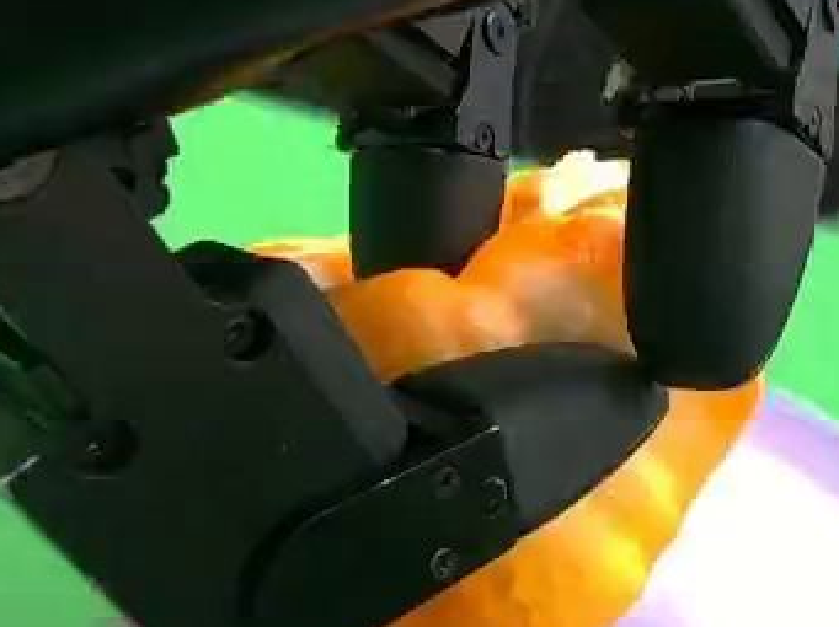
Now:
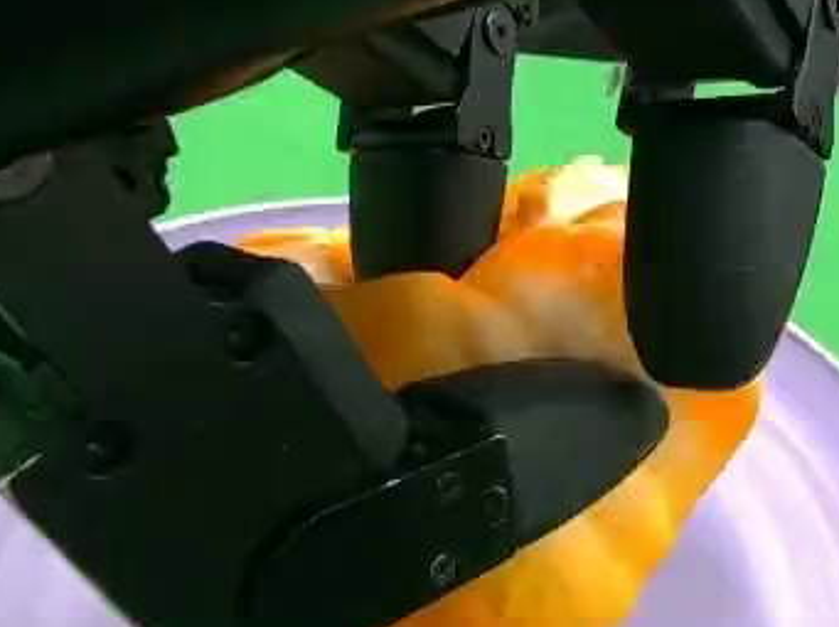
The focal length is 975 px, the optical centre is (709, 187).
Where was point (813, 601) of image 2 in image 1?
out of view
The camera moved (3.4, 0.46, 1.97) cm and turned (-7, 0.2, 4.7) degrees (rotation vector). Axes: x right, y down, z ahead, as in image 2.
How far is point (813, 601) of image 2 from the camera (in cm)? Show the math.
Same point in image 1: out of view, so can't triangulate
Estimated depth ~ 19.5 cm
